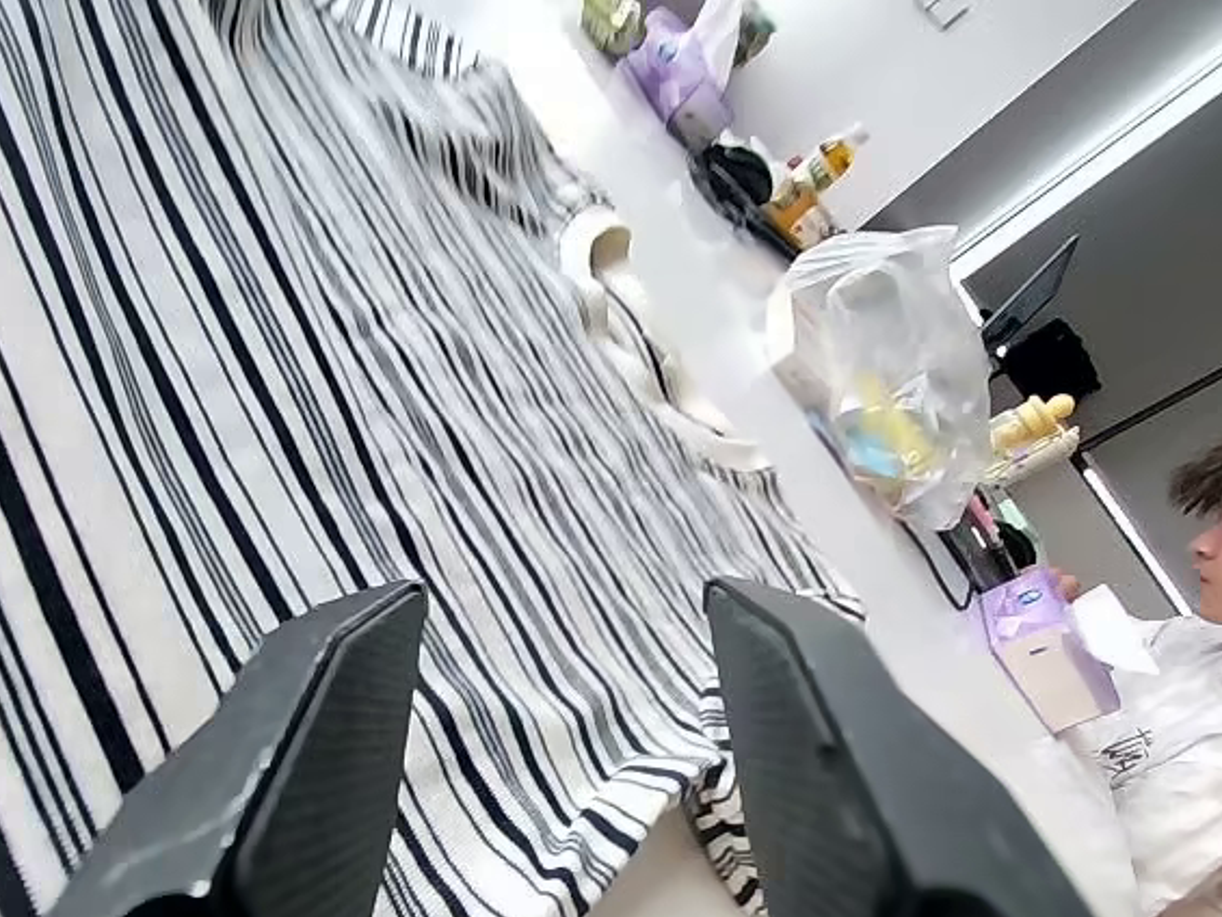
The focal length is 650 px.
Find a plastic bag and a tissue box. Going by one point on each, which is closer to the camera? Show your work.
Plastic bag: at (872, 327), depth ≈ 54.1 cm
Tissue box: at (1065, 684), depth ≈ 59.9 cm
Comparison: 54.1 < 59.9
Closer: plastic bag
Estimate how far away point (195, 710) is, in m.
0.11
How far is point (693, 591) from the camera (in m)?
0.24
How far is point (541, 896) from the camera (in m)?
0.13
